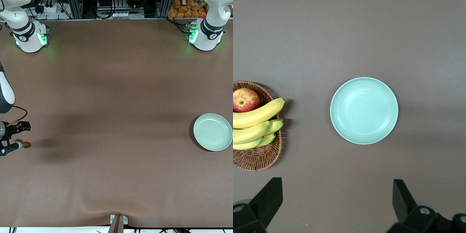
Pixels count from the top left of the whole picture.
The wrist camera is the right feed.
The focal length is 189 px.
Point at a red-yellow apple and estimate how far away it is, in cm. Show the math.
Position in the image: (244, 99)
Opposite edges: (240, 89), (249, 111)
Span in pixels = √((249 - 240)² + (111 - 89)²) = 24 px
Actual span ≈ 6.5 cm
Depth = focal length · actual span / span in pixels = 189 · 6.5 / 24 = 51.2 cm
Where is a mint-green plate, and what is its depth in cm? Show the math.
Position in the image: (364, 110)
Opposite edges: (330, 110), (398, 110)
Span in pixels = 398 - 330 = 68 px
Actual span ≈ 20.0 cm
Depth = focal length · actual span / span in pixels = 189 · 20.0 / 68 = 55.6 cm
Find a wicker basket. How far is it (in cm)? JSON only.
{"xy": [251, 158], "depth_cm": 60.4}
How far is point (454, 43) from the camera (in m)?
0.531
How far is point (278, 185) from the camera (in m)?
0.143
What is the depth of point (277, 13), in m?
0.538
